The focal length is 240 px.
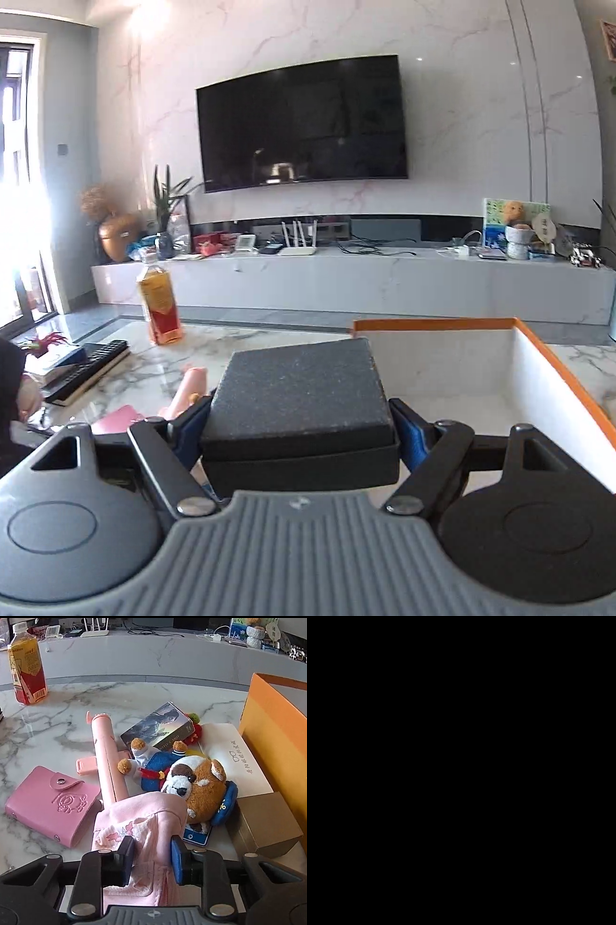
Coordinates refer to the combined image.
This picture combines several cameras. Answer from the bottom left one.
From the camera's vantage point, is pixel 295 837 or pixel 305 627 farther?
pixel 305 627

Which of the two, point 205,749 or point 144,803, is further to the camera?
point 205,749

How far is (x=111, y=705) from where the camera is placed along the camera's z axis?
1.428ft

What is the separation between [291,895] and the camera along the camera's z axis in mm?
58

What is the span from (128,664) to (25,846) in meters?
1.580

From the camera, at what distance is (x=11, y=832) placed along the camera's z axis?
226mm

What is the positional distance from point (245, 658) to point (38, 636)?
160.8 centimetres

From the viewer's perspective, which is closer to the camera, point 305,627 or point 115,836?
point 115,836

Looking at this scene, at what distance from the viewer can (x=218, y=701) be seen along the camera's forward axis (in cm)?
47.6

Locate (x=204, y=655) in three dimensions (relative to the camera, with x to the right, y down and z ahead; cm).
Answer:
(36.1, -82.1, 150.3)

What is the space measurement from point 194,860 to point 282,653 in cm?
201.0

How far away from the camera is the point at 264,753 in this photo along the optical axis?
0.304 metres

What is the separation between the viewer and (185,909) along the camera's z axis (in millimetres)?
59

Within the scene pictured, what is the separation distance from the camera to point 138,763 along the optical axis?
0.260m

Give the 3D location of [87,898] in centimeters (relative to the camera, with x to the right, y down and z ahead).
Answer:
(-2.1, 4.0, 6.5)

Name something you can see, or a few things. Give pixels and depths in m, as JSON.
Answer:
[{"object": "soft pink fabric pouch", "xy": [137, 822], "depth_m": 0.143}, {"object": "dark paperback book", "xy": [159, 728], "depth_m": 0.305}, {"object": "pink snap-button wallet", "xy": [53, 806], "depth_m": 0.232}, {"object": "pink stick-shaped gadget", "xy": [107, 756], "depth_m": 0.269}, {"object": "white marble table", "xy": [51, 725], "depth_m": 0.385}, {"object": "brown-and-white plush dog", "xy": [198, 785], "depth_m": 0.214}]

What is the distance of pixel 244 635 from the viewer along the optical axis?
1.544 metres

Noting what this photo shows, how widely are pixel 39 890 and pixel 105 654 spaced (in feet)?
5.585
